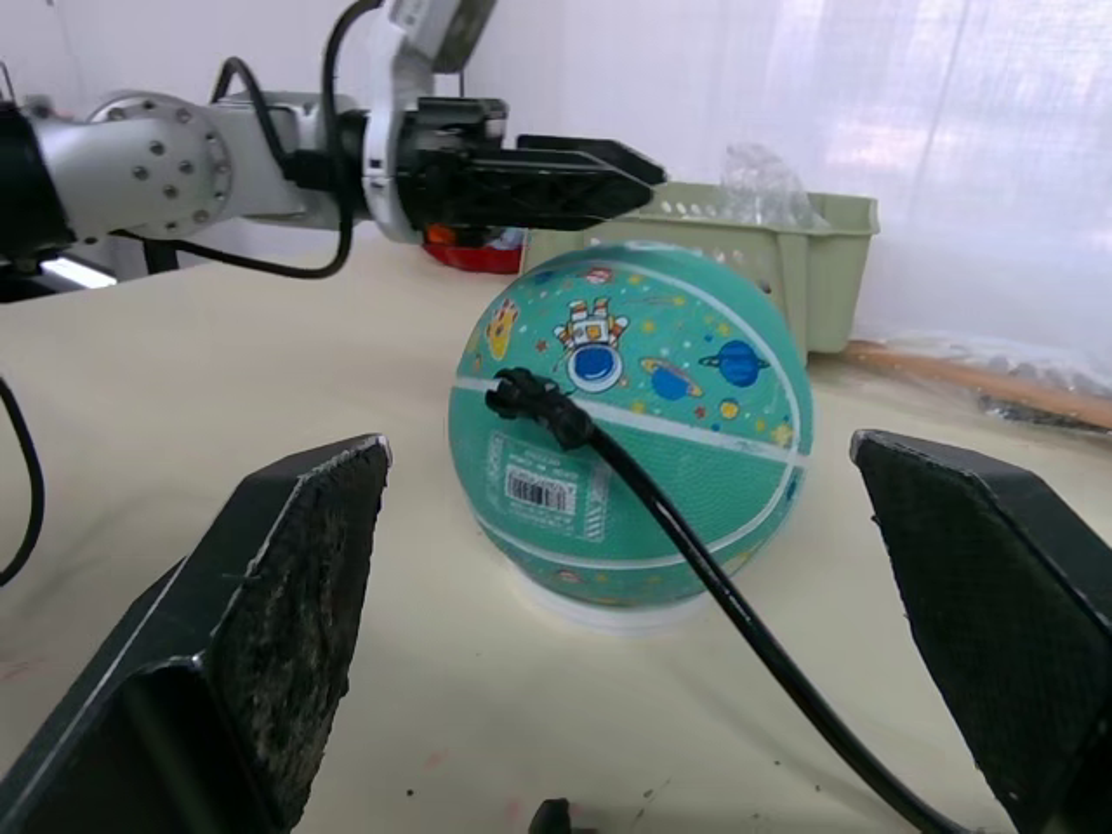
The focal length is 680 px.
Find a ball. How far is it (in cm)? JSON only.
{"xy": [673, 351], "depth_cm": 26.7}
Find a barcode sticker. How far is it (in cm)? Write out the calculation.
Pixel: (549, 494)
Opposite edges: (506, 481), (575, 500)
Apparent size = sqrt((575 - 506)^2 + (500 - 481)^2) = 72 px
Actual size ≈ 3.0 cm
Distance = focal length * actual size / apparent size = 680 * 3.0 / 72 = 28.3 cm
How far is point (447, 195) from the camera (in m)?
0.272
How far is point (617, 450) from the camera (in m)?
0.239
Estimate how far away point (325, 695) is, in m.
0.076
